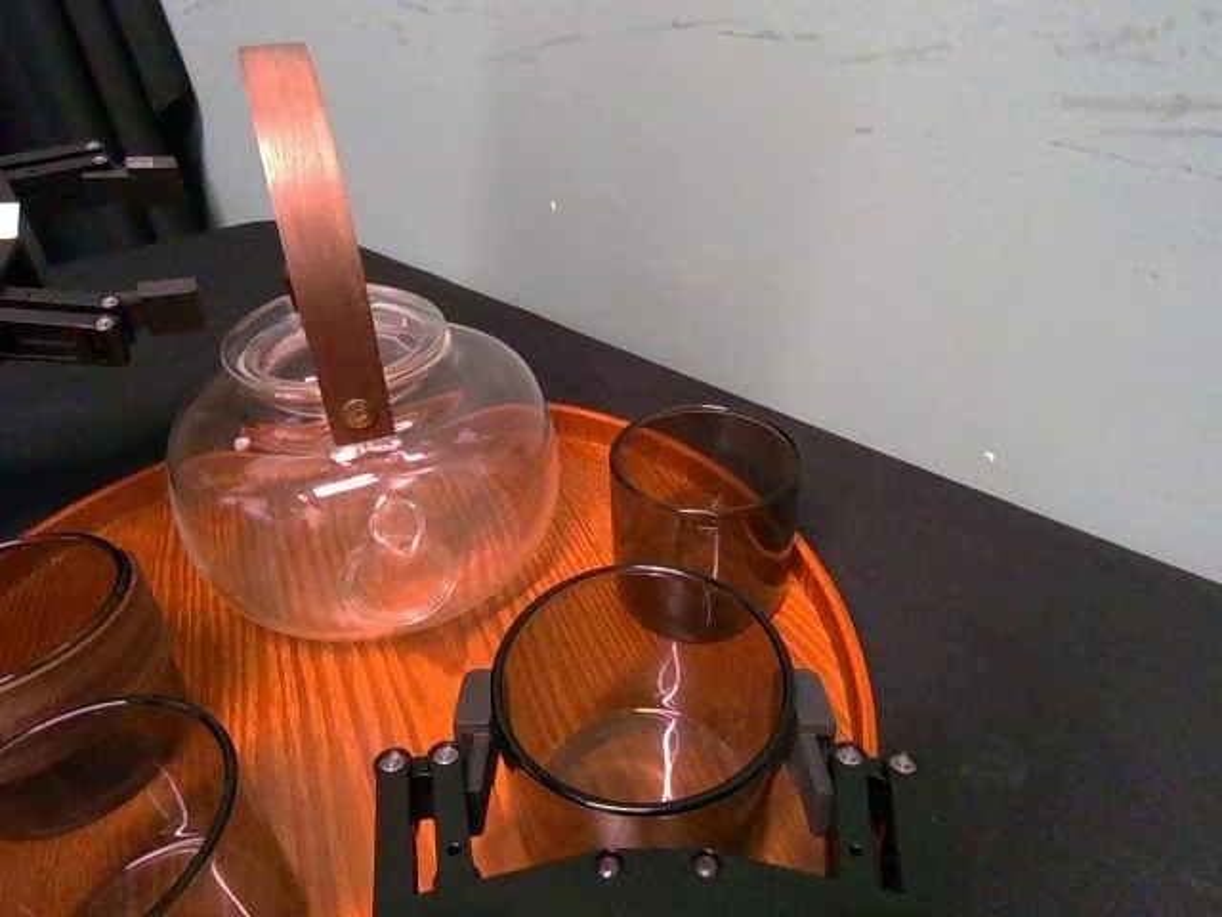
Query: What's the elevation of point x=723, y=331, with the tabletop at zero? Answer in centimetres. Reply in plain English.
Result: It's 2.9 cm up.
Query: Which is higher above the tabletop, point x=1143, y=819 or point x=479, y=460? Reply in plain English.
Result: Point x=479, y=460 is higher.
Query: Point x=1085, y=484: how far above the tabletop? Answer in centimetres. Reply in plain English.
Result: It's 1.5 cm up.
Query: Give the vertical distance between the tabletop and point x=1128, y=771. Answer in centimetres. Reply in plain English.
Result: Its height is 0.0 cm.
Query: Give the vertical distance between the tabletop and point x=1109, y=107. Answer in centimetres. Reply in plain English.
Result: It's 15.8 cm up.
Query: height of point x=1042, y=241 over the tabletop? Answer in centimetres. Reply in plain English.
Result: Its height is 10.9 cm.
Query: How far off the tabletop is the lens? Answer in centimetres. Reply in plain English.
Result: It's 20.3 cm up.
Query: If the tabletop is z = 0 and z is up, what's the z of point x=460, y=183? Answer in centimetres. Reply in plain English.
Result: Its height is 7.6 cm.
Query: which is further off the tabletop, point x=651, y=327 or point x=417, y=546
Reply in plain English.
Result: It's point x=417, y=546.
